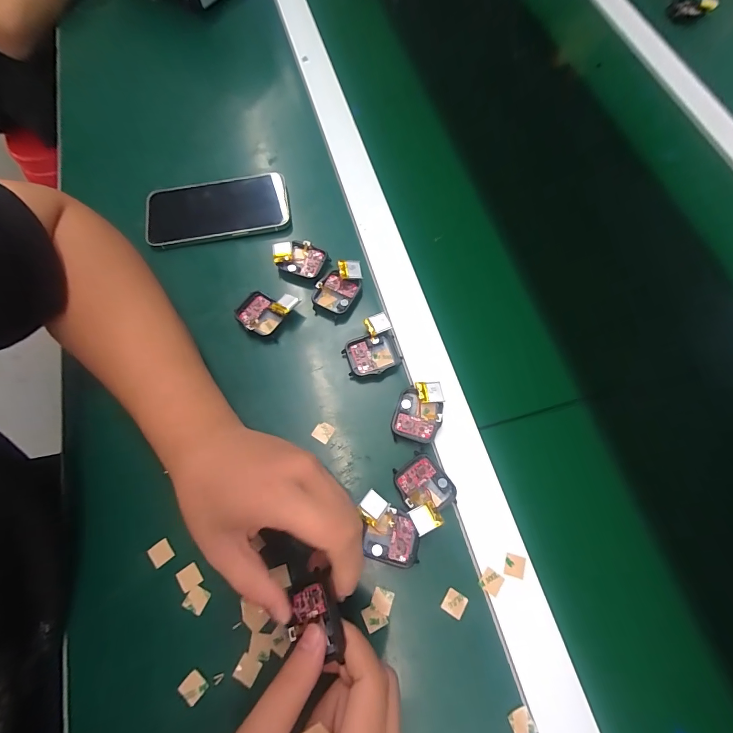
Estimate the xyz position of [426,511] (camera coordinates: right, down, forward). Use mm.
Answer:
(45, 107, 275)

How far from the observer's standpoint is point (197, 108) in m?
0.509

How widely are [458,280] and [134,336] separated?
0.718m

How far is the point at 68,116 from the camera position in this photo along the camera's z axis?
50.4cm

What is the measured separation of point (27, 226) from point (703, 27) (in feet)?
2.749

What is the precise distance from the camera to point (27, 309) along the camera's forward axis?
0.287m

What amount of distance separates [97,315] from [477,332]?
30.42 inches

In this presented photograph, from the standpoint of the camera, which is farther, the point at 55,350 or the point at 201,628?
the point at 55,350

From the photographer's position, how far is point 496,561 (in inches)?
11.00

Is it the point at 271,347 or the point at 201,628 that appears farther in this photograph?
the point at 271,347

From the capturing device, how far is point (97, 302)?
276mm

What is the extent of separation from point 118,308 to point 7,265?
77mm

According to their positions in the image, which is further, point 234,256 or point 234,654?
point 234,256

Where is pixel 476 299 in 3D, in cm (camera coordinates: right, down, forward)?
(25.8, -15.6, 87.0)

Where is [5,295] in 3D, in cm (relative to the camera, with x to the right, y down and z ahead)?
(-26.8, -5.3, 27.5)

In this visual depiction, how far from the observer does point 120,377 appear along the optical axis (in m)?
0.266

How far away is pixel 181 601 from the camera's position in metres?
0.272

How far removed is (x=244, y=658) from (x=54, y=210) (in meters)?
0.360

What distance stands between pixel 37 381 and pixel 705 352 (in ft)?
2.949

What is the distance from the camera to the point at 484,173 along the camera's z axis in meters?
0.685

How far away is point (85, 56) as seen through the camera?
1.789ft

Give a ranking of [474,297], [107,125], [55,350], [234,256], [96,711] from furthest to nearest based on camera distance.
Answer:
[474,297] → [107,125] → [234,256] → [55,350] → [96,711]

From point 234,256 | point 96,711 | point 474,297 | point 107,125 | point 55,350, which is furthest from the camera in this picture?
point 474,297
